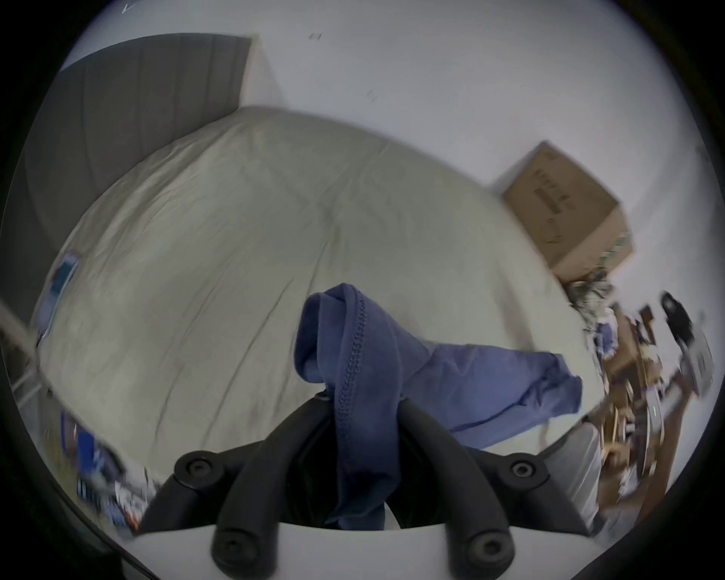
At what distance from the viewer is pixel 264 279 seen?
0.900 ft

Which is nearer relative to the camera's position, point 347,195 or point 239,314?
point 239,314

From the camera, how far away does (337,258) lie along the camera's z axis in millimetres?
339

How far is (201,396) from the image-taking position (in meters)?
0.17

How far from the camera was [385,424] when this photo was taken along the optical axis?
0.08m

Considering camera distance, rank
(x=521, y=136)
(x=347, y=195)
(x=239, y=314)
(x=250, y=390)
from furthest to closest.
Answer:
(x=521, y=136)
(x=347, y=195)
(x=239, y=314)
(x=250, y=390)

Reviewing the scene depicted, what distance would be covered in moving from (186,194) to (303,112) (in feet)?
2.64

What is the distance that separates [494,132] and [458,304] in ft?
3.29

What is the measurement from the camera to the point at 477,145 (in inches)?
32.28

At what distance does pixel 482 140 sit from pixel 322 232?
1.02 meters

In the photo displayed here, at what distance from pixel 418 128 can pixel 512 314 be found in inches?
35.87

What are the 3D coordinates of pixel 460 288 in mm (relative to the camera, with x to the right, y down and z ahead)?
(199, -4, 410)

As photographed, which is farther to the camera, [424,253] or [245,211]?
[424,253]

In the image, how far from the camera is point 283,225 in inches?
13.40

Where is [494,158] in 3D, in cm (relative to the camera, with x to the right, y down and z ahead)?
(69.3, -69.8, 85.2)

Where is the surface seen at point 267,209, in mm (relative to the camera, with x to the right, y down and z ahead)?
(-175, -150, 350)

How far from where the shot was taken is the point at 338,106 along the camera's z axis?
742 millimetres

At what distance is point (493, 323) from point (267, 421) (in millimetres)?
430

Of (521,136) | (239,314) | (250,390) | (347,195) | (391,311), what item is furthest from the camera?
(521,136)

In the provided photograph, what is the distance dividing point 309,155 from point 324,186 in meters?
0.19

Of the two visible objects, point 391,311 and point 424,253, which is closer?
point 391,311

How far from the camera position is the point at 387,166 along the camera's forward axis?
2.265 feet

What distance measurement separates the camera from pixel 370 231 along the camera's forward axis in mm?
410
